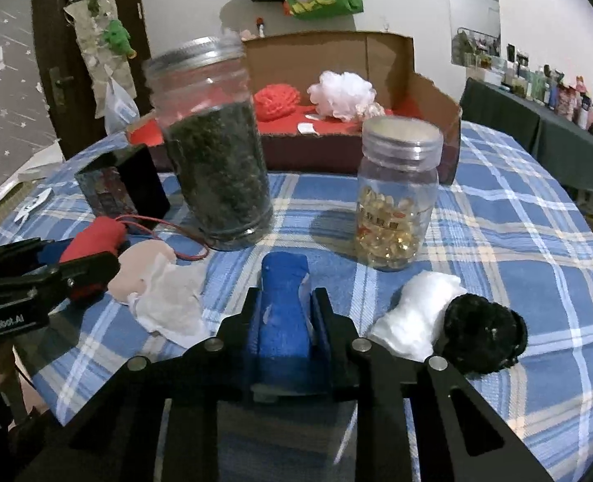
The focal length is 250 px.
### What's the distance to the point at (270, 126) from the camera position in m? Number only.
0.333

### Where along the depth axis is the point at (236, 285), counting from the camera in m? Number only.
0.144

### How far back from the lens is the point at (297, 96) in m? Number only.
0.359

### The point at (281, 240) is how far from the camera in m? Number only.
0.168

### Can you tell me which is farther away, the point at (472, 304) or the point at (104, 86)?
point at (104, 86)

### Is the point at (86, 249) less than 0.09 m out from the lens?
No.

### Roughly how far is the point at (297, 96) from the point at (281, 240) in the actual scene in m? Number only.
0.298

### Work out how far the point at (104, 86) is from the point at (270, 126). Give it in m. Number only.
1.263

